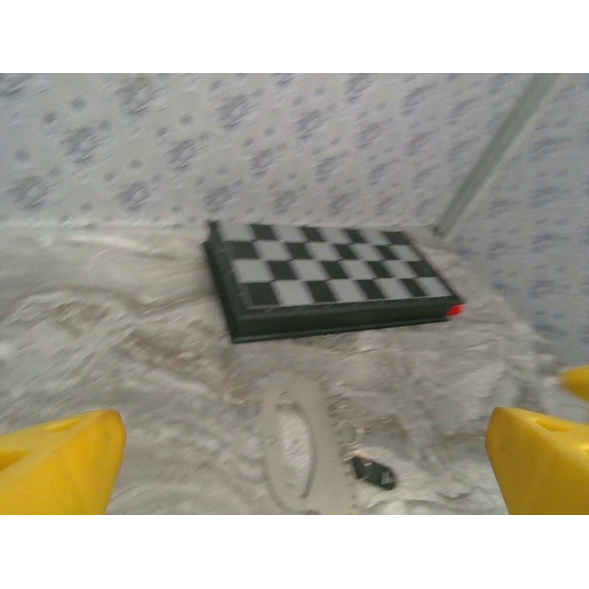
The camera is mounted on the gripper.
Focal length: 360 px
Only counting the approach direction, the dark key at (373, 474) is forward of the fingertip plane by 16.9 centimeters.
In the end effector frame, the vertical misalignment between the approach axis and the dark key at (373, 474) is 23.2 centimeters down.
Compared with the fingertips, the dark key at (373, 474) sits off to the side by 6.8 centimeters right.
